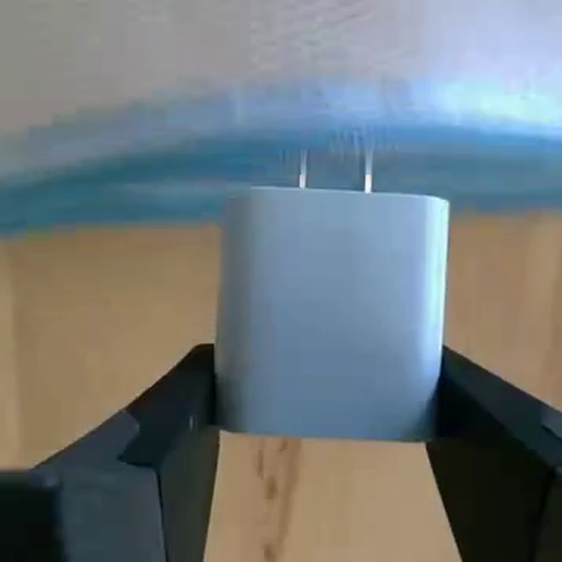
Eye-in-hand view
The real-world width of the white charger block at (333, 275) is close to 4 cm.
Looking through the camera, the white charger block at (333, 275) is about 8 cm away.
